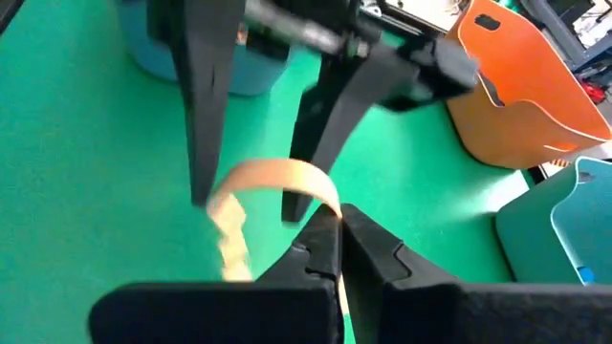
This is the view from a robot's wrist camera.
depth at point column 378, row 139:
40.5 centimeters
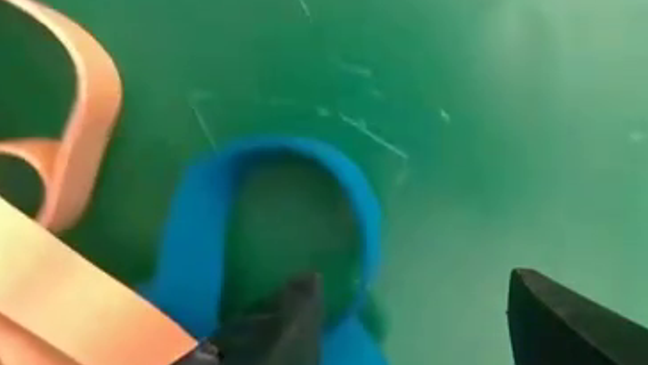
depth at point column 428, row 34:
11.9 centimeters
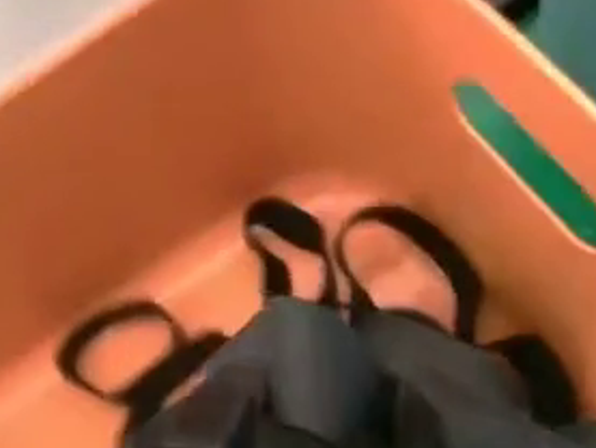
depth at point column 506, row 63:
17.7 centimeters
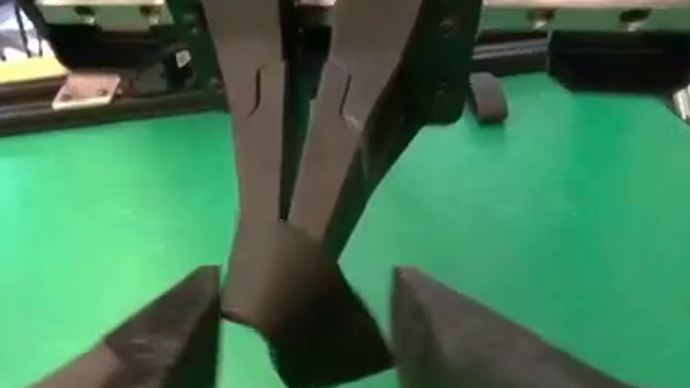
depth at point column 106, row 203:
37.3 centimeters
